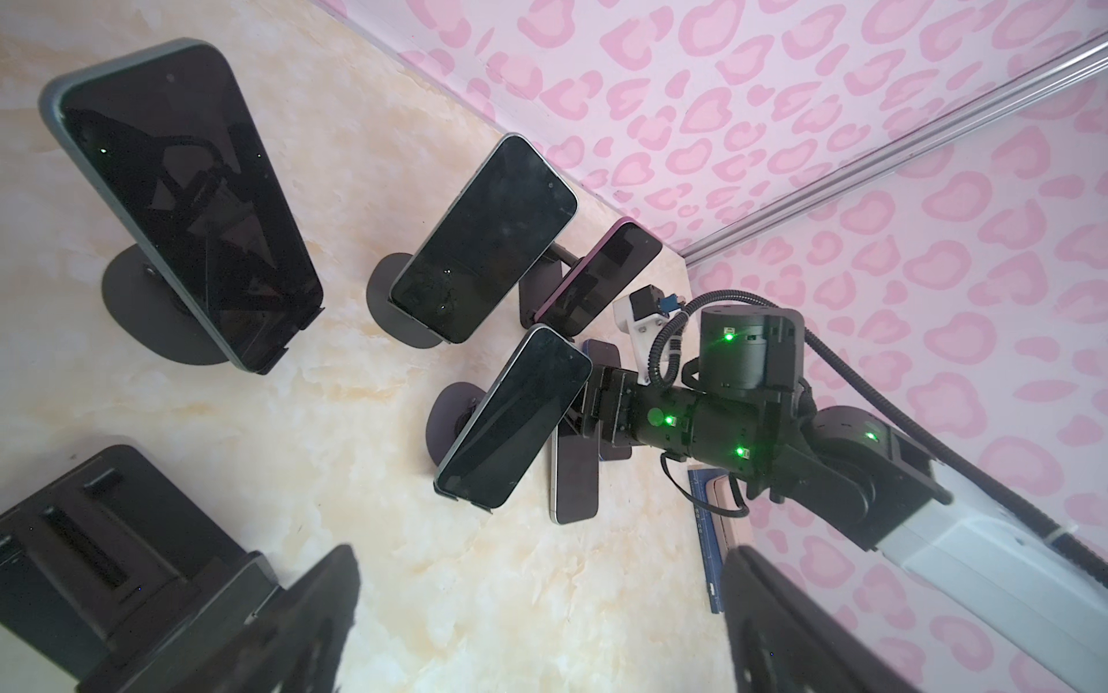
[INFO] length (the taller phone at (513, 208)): 14 cm.
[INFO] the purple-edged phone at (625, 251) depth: 39 cm.
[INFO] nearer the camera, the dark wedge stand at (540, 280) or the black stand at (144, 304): The black stand.
